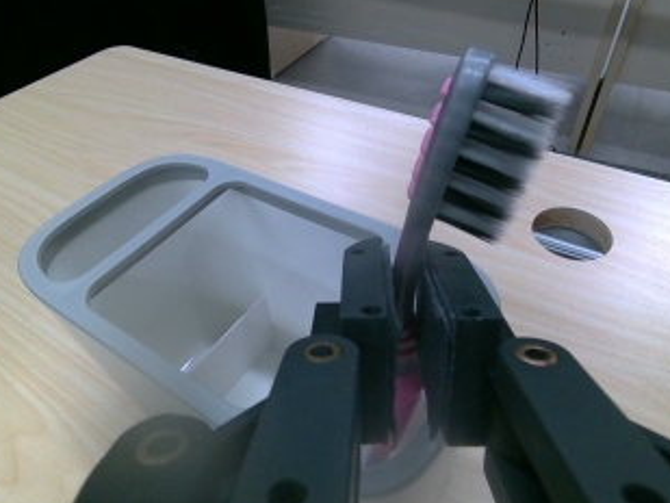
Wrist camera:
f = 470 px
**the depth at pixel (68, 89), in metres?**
Around 0.50 metres

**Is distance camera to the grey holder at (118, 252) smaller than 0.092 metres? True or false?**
False

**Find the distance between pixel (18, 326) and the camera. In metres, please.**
Around 0.29 metres

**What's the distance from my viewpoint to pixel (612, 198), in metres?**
Around 0.32 metres

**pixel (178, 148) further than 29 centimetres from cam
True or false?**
True

